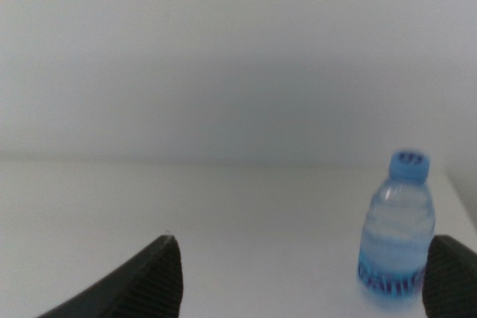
**Question:** gripper to the bottle: go left or go right?
[A] right [B] left
**Answer:** A

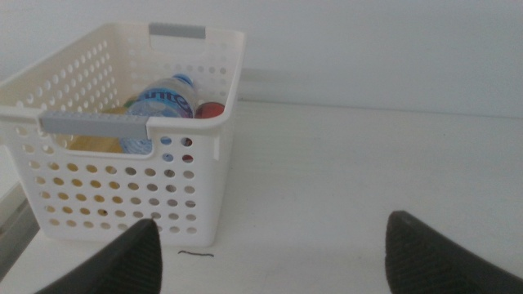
**Question:** gripper to the bottle at (x=167, y=98): go left or go right?
[A] left [B] right
**Answer:** A

